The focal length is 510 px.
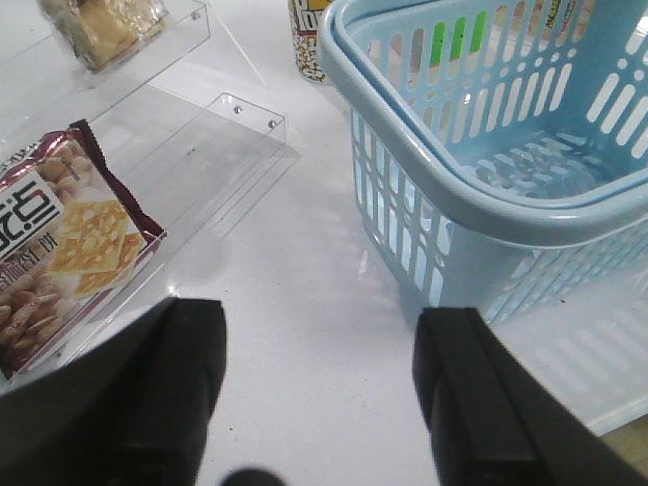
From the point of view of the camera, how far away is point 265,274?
0.43 meters

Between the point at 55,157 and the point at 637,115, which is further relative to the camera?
the point at 637,115

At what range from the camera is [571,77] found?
0.48 metres

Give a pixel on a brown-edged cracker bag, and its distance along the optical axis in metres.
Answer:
(64, 244), 0.358 metres

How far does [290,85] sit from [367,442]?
1.326 ft

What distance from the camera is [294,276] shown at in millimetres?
429

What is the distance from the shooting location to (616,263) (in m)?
0.39

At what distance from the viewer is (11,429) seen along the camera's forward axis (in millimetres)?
68

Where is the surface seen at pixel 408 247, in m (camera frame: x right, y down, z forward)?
(0.062, 0.003, 0.375)

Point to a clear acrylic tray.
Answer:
(232, 118)

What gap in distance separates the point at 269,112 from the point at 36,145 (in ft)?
0.86

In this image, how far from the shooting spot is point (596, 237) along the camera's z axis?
9.24 inches

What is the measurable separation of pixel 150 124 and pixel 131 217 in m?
0.19

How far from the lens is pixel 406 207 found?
341 mm

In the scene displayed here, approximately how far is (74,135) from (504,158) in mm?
382

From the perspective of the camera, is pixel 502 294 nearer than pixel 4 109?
Yes

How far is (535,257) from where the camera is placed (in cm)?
29.0

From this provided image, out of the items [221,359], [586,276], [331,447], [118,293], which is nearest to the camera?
[221,359]

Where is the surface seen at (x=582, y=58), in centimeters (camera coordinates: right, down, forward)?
(23.9, -17.1, 46.7)
